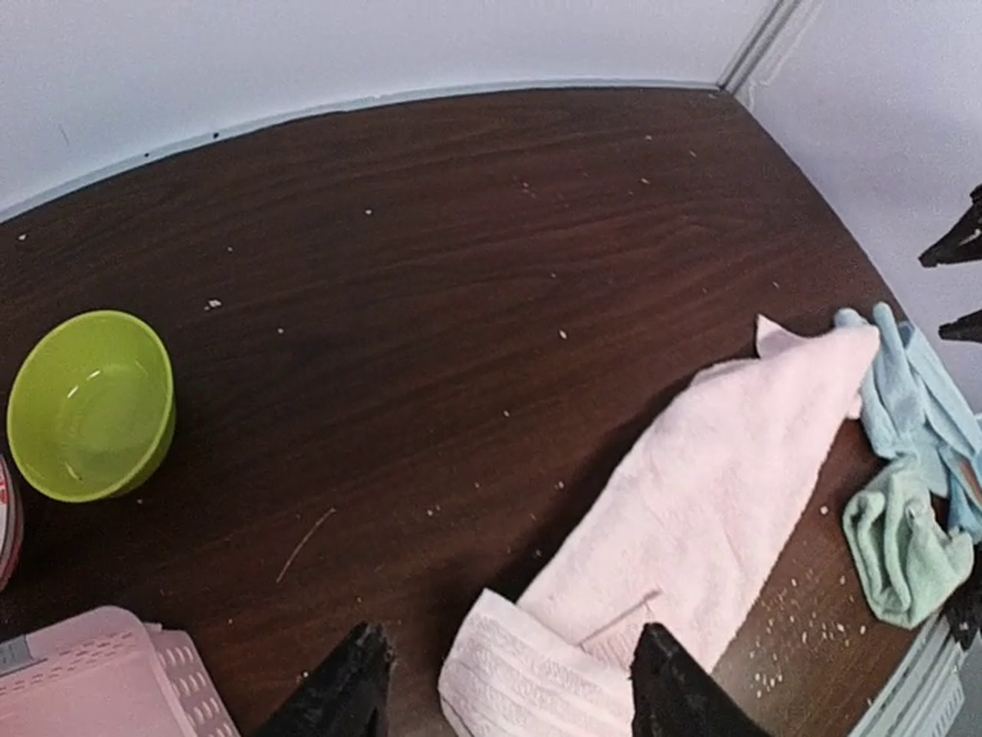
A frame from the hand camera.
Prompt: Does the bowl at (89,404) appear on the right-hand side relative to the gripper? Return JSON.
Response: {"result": false}

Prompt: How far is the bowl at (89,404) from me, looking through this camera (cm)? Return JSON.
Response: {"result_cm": 25.2}

